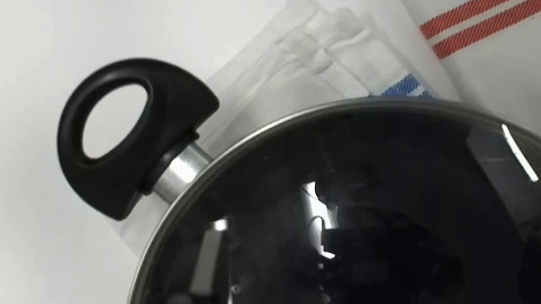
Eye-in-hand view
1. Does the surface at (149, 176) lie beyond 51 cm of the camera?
no
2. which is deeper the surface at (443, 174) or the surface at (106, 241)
The surface at (106, 241).
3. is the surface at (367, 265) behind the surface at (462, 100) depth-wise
no
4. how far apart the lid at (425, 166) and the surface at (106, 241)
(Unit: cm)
23.5 cm or so.
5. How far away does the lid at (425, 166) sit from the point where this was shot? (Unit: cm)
It's about 23.8 cm away.
